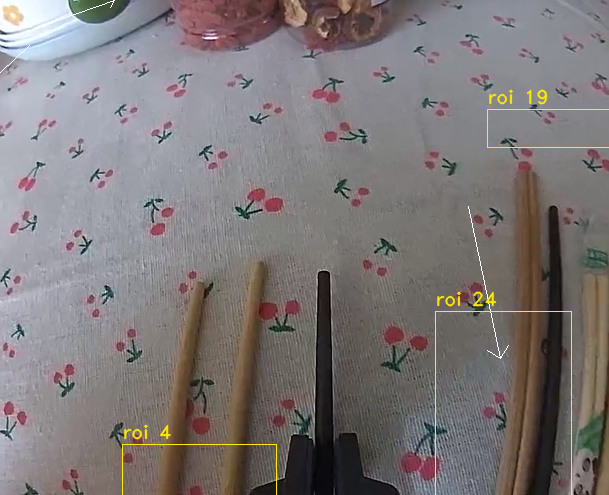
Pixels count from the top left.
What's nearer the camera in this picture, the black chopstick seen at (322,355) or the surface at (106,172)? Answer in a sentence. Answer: It's the black chopstick seen at (322,355).
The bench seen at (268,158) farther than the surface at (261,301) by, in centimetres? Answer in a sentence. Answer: It's 2.9 cm farther away.
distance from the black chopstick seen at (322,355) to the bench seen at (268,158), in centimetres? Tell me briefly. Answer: Somewhere around 8.6 cm.
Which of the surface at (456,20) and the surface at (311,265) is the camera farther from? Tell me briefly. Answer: Looks like the surface at (456,20).
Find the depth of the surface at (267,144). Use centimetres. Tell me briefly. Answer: About 18.0 cm from the camera.
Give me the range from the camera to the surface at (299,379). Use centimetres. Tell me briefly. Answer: Close to 13.4 cm.
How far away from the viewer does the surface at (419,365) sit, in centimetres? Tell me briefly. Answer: Depth: 13.2 cm.
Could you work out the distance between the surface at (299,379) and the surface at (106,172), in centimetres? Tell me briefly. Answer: Just about 13.0 cm.
